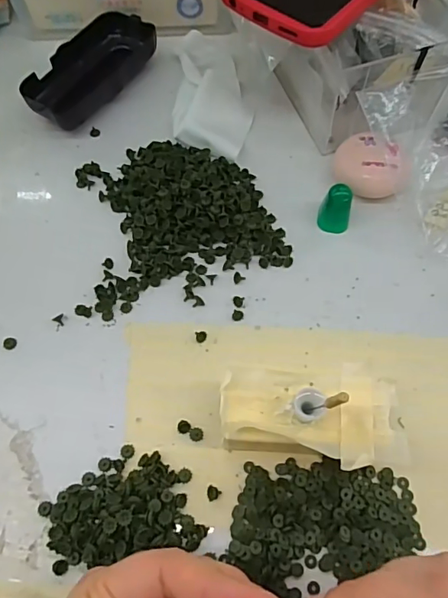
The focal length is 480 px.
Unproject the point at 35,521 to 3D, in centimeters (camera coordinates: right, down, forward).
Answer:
(-9.5, 11.2, 24.0)

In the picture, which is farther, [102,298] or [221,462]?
[102,298]

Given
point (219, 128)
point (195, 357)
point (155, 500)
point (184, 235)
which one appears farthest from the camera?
point (219, 128)

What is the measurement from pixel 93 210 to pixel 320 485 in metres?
0.220

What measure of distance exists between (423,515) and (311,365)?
9.3 cm

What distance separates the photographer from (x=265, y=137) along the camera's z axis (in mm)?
346

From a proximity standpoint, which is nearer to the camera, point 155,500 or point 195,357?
point 155,500

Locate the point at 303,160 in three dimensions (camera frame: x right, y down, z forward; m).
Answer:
(0.057, -0.099, 0.339)

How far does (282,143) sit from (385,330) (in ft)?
0.509

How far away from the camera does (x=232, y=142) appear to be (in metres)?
0.338

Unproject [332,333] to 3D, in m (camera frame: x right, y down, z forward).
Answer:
(0.064, 0.021, 0.280)

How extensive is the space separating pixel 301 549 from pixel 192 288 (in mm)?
153

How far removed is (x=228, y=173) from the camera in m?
0.320

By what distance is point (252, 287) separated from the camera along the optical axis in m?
0.294

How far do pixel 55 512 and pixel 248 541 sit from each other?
0.097m

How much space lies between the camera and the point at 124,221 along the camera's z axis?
0.313 m

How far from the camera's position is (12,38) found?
15.90 inches

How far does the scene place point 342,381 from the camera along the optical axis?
0.235m

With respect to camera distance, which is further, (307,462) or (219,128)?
(219,128)

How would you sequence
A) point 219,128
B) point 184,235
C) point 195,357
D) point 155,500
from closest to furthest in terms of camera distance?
point 155,500 → point 195,357 → point 184,235 → point 219,128

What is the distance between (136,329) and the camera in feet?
0.928

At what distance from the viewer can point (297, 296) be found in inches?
11.50

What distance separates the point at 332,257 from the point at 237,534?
170mm
